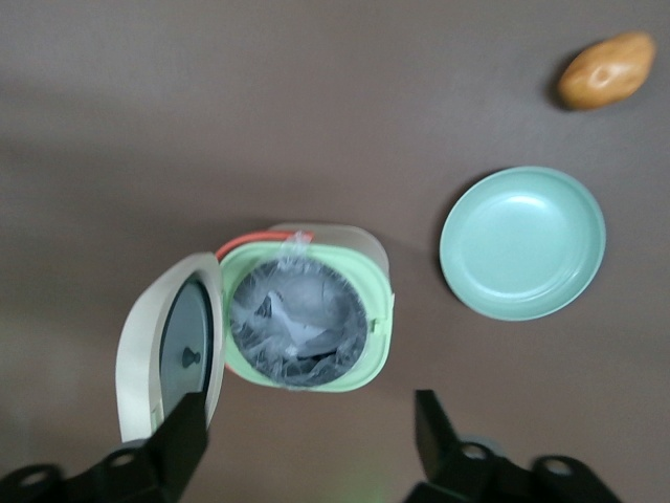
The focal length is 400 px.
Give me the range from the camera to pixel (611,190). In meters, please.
0.499
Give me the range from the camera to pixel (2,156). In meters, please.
0.588
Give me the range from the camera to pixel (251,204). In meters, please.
0.560
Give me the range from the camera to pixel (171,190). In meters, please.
0.569
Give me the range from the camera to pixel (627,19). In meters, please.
0.454
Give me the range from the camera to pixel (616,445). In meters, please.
0.584
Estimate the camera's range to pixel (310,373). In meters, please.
0.414
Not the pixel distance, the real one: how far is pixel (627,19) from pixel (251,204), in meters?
0.501
